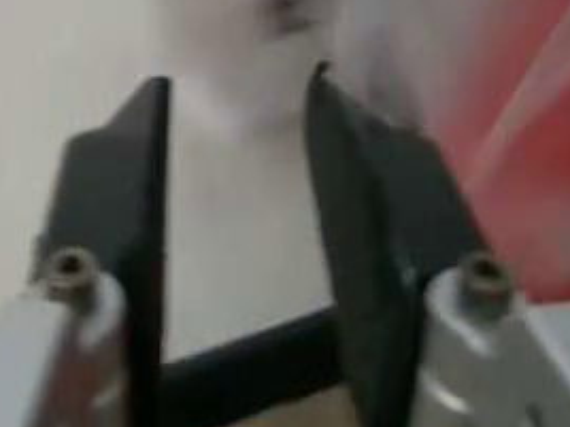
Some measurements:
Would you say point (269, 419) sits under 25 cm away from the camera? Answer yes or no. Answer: No.
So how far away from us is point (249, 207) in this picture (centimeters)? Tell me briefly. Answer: I'd say 44.5 cm.
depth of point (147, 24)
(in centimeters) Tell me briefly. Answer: Roughly 37.9 cm.
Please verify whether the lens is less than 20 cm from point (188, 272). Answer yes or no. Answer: No.
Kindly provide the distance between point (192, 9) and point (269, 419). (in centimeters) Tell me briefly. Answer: I get 24.9 cm.
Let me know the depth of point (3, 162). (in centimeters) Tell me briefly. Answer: Estimated at 38.4 cm.
